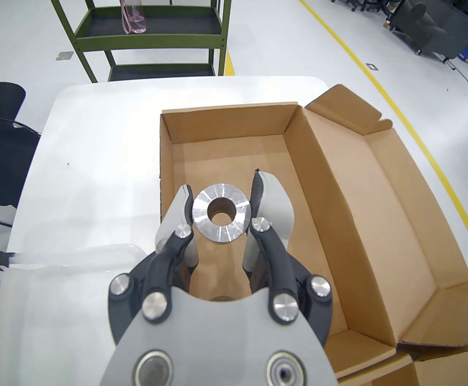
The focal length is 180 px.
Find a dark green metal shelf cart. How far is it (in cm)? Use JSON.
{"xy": [171, 26], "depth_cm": 82.7}
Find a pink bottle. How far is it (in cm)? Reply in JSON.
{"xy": [134, 22], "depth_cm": 75.9}
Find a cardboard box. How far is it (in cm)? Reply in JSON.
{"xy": [371, 227], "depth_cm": 19.8}
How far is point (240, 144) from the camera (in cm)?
30.2
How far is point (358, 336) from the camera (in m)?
0.178
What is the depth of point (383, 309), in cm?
15.6
